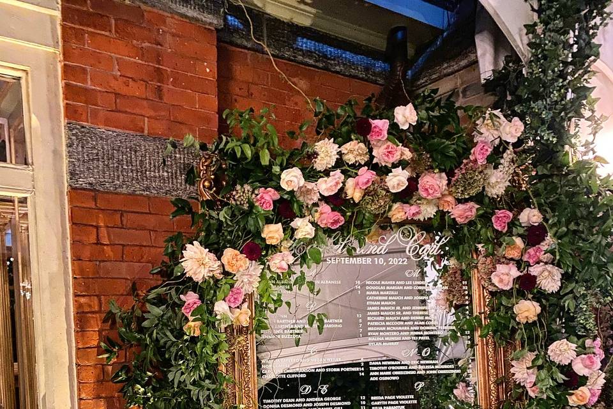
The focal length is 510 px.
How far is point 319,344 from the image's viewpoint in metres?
1.93

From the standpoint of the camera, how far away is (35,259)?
73.7 inches

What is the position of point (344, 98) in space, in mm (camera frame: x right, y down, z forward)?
(207, -579, 2791)

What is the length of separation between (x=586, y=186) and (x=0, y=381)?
2242 millimetres

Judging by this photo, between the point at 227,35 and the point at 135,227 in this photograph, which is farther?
the point at 227,35

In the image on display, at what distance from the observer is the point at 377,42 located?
2.89 metres

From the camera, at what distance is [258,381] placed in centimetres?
187

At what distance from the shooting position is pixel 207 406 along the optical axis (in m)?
1.77

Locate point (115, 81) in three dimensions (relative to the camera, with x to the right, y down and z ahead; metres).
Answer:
(-0.76, -0.49, 2.03)

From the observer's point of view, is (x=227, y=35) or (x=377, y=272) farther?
(x=227, y=35)

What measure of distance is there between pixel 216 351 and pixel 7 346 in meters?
0.76

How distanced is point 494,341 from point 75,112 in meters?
1.84

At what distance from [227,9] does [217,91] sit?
41 centimetres

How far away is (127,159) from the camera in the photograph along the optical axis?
2.01 meters

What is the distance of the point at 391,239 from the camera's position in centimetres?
202

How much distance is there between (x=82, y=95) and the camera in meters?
1.95

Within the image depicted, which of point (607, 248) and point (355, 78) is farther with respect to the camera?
point (355, 78)

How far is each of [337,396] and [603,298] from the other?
108cm

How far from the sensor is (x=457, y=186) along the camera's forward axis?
1.94 meters

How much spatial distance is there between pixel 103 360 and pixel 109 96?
1011 mm

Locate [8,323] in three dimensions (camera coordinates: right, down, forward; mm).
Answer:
(-1074, 429, 1847)
